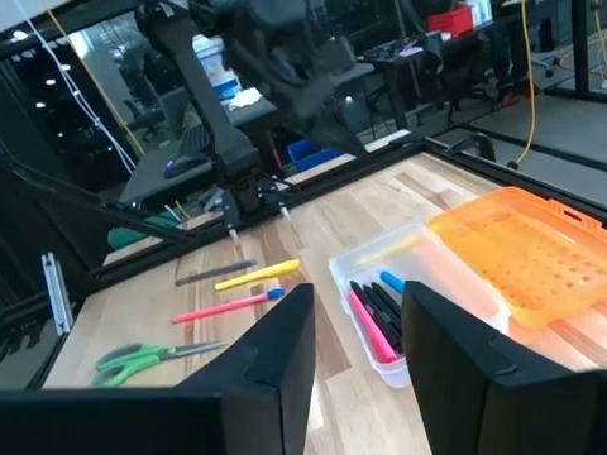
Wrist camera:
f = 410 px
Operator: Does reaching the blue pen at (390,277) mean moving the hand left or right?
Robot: right
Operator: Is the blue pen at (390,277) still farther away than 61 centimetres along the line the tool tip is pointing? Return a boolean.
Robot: False
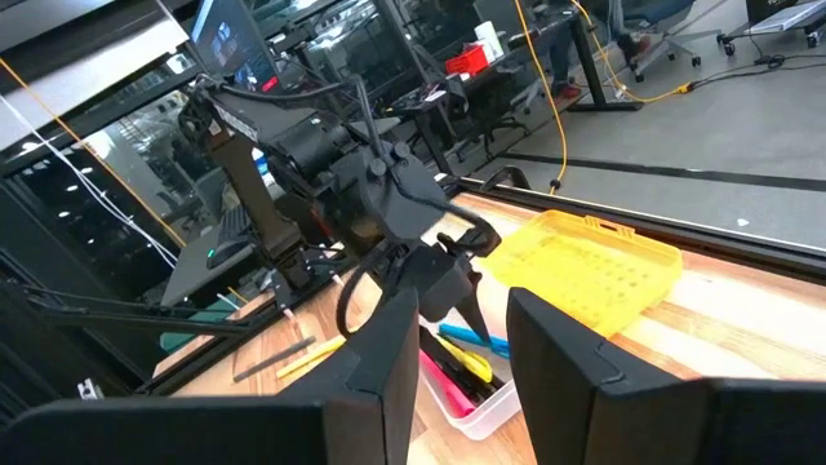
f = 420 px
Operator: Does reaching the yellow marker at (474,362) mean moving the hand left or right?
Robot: right
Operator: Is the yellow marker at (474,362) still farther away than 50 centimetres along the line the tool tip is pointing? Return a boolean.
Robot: False
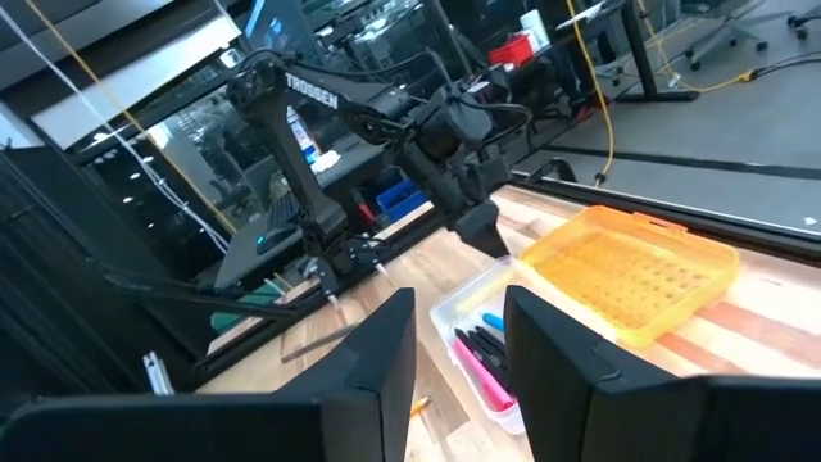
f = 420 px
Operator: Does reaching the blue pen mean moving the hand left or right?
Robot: right
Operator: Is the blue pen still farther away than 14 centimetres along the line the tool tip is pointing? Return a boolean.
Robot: True
